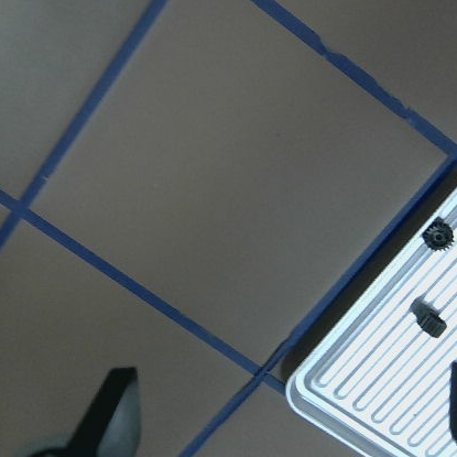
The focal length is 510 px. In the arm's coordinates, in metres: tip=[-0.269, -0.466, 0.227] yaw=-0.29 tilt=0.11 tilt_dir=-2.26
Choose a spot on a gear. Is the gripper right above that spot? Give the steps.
Gear: pixel (438, 236)
Spot straight below the gripper: (282, 202)
Offset right in the picture ≈ 0.116 m
Offset up in the picture ≈ -0.025 m
Picture right, in the arm's axes = (cos(yaw), sin(yaw)) = (cos(-0.29), sin(-0.29)) = (0.958, -0.286)
Picture up, in the arm's axes = (-sin(yaw), cos(yaw)) = (0.286, 0.958)
Move = offset right · picture right + offset up · picture up = 0.116 · (0.958, -0.286) + (-0.025) · (0.286, 0.958) = (0.104, -0.057) m
New position = tip + move = (-0.269, -0.466) + (0.104, -0.057) = (-0.165, -0.523) m
Distance to move = √(0.104² + (-0.057)²) = 0.119 m
Lined up (within 0.02 m)? 0.119 ≥ 0.02, so no
